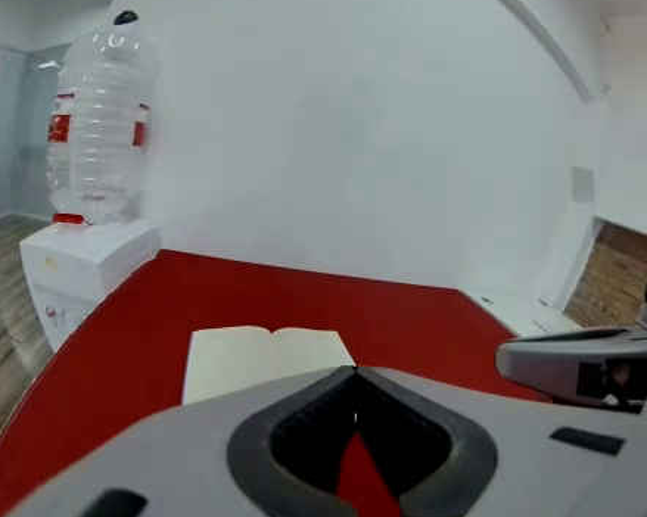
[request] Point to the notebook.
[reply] <268, 357>
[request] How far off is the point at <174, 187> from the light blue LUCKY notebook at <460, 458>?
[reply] no light blue LUCKY notebook in view
